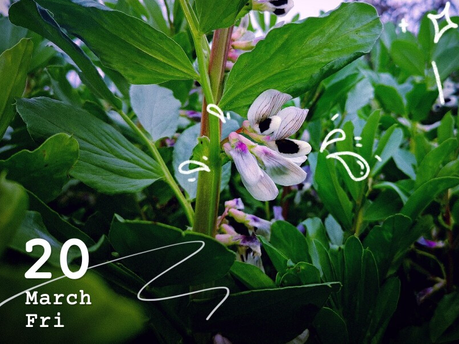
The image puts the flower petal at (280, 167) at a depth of 20.3 cm.
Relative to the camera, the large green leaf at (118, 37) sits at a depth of 19.9 cm.
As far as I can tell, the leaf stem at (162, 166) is 23.1 cm from the camera.
